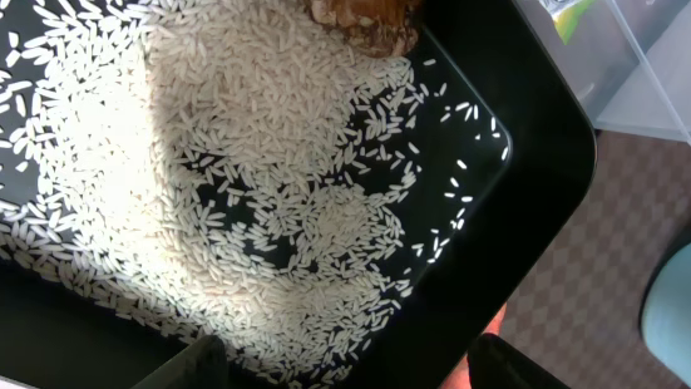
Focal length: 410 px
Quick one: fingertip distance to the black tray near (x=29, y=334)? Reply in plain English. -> Distance from the fingertips to the black tray near (x=29, y=334): 10.0 cm.
